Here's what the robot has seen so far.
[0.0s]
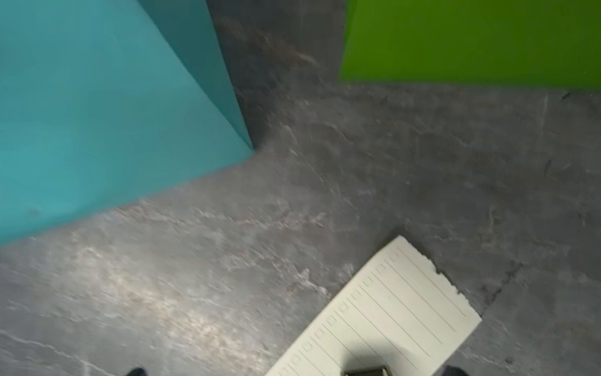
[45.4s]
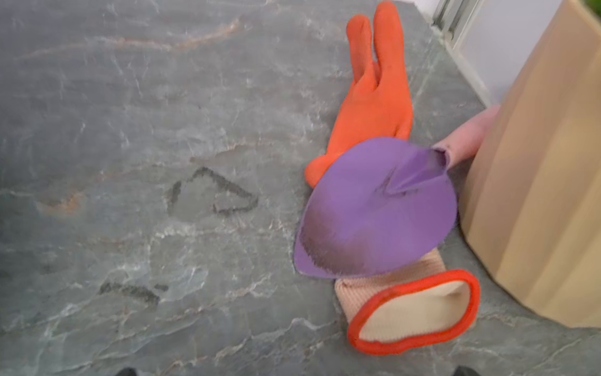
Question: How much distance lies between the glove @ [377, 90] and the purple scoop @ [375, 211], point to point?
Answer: roughly 86 mm

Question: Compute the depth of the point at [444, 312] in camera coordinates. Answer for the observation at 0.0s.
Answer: roughly 211 mm

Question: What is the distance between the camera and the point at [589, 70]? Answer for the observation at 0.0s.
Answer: roughly 180 mm

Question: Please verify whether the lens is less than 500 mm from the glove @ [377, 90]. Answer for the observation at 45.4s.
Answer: yes

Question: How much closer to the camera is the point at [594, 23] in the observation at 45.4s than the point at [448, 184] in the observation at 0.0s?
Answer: 70 mm

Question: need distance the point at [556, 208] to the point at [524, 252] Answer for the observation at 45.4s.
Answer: roughly 28 mm

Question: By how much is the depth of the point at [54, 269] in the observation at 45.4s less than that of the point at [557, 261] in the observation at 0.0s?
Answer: 53 mm

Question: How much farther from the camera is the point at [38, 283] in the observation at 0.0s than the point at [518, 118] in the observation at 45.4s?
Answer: 31 mm

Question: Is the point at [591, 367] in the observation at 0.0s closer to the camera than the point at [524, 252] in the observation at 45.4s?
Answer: no

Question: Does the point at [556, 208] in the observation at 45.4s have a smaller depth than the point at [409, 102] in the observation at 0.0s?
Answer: yes

